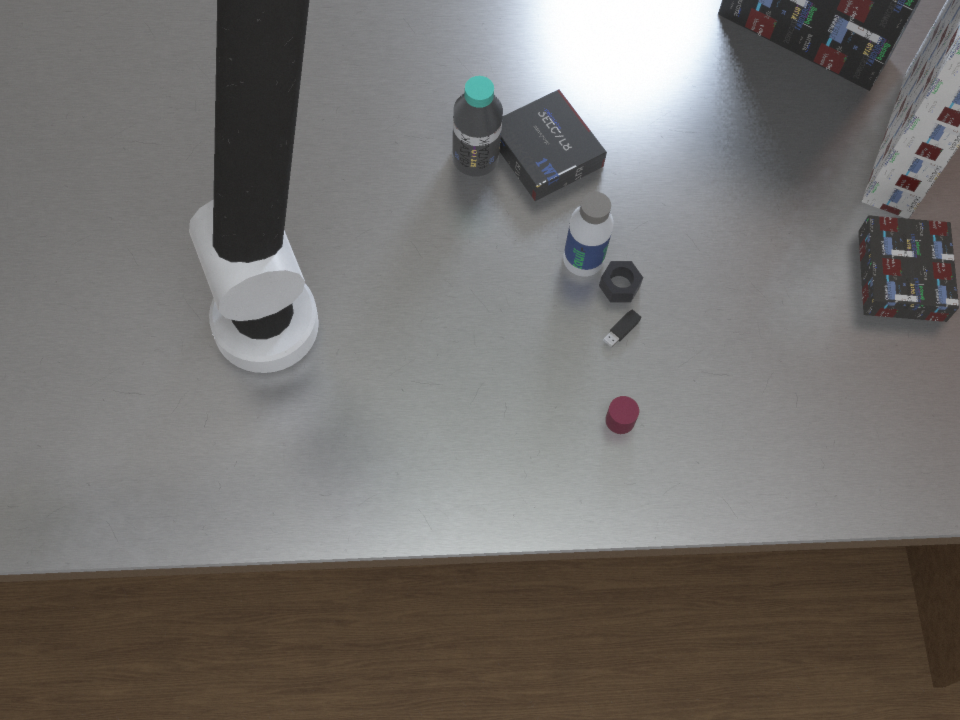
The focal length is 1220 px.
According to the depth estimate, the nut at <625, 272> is four feet from the camera.
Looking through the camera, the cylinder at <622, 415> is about four feet away.
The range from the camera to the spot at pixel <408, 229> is four feet.
